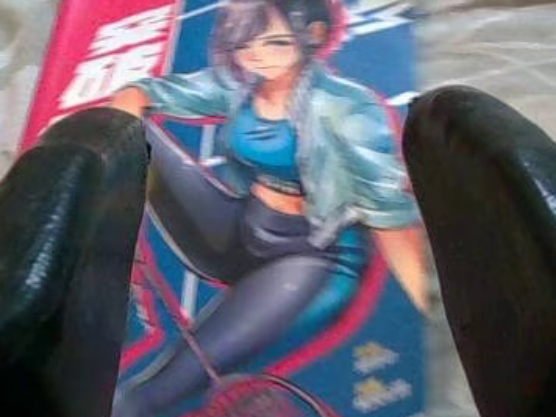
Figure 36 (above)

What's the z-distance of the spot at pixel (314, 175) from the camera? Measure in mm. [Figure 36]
209 mm
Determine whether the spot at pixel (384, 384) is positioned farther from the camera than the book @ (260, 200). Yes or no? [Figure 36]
no
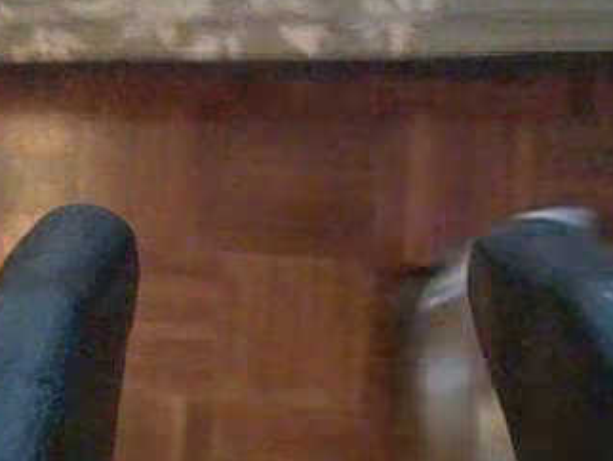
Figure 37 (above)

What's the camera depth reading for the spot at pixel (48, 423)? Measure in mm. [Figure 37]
60 mm
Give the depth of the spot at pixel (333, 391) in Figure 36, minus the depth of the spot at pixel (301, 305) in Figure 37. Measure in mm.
-493 mm
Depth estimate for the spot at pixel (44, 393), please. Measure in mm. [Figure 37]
61 mm
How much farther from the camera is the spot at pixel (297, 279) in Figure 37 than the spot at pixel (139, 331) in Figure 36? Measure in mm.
476 mm
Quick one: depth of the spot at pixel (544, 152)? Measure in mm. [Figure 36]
69 mm
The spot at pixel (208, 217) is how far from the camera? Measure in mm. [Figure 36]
204 mm
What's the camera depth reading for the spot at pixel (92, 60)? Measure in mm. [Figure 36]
241 mm
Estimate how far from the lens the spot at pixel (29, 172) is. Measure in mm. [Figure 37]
674 mm
